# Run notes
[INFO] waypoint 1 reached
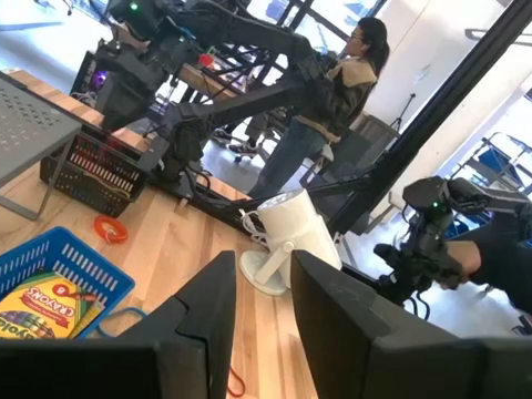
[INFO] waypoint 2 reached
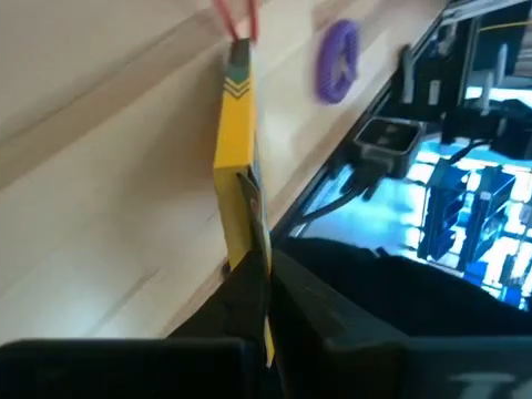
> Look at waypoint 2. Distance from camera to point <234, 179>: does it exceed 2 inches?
Yes
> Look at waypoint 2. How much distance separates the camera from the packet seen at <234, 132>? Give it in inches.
4.0 inches
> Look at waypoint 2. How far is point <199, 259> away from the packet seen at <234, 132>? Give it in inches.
4.0 inches
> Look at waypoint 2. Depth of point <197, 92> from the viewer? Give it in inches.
6.2 inches
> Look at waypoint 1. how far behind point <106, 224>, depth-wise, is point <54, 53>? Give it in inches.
95.8 inches
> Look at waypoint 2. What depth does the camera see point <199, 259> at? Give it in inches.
7.3 inches
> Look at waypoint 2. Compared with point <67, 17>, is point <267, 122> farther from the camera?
Yes
